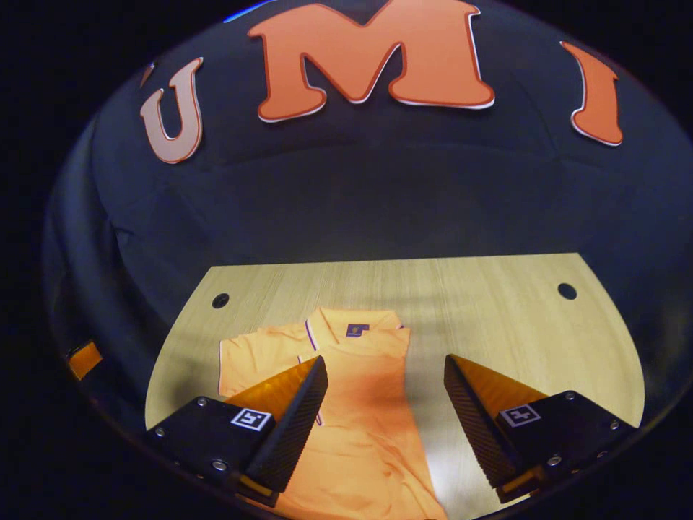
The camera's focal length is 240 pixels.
(1) Does this frame include the wooden table?
Solution: Yes.
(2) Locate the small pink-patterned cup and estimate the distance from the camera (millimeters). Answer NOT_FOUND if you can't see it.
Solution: NOT_FOUND
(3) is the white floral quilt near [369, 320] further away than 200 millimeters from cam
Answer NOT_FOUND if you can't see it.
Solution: NOT_FOUND
